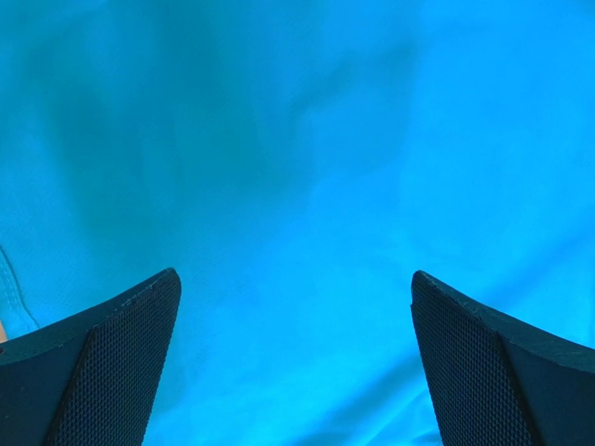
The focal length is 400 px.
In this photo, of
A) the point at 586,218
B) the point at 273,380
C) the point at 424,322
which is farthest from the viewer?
the point at 586,218

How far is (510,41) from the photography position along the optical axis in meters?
0.198

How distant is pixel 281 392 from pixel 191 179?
0.149 metres

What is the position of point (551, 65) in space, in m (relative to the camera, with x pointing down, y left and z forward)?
(-0.084, -0.134, 0.212)

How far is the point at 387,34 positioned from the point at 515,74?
8.0 cm

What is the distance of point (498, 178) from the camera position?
23.4cm

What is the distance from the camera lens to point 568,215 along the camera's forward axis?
269 mm

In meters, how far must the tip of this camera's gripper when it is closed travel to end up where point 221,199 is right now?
0.056

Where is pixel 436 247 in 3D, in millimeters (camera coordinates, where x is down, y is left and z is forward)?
(15, -83, 240)

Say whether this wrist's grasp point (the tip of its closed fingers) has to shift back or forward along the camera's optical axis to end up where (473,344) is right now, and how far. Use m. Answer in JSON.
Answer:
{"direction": "back", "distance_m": 0.053}

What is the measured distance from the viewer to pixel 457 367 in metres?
0.104

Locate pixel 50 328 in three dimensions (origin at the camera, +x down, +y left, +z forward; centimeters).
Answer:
(2.4, 5.6, 9.0)

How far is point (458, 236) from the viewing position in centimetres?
24.2

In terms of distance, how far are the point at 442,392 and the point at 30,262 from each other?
0.538 feet

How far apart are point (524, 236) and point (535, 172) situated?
45 mm

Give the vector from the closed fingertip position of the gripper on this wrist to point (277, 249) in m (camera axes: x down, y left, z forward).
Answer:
(-0.007, 0.009, 0.054)

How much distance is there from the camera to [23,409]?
6.4 centimetres

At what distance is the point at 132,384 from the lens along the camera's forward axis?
0.105m

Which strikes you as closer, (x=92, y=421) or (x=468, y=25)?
(x=92, y=421)

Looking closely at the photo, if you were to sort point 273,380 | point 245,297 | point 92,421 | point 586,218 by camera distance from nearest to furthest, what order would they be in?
point 92,421 → point 245,297 → point 273,380 → point 586,218

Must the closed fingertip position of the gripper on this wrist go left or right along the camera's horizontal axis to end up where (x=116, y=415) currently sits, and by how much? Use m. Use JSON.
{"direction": "left", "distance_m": 0.043}

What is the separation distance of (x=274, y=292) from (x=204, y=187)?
0.230ft

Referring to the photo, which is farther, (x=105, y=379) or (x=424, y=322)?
(x=424, y=322)

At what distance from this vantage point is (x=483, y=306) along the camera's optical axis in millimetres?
108

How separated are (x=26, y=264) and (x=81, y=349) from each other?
0.357ft

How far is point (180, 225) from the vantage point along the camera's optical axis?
181 mm

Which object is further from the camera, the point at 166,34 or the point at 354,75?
the point at 354,75
